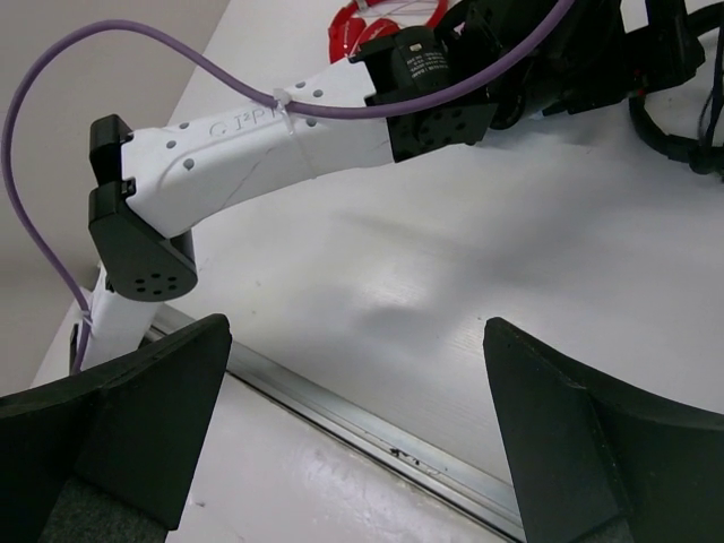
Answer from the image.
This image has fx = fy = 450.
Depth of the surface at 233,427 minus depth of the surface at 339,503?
0.089 m.
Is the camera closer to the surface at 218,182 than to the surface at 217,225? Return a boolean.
True
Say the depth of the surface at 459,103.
0.289 m.
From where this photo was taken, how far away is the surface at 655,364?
0.382 m.
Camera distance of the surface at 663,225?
0.412 m.
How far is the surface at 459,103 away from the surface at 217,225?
0.502 m.
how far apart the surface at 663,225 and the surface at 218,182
0.393 m.
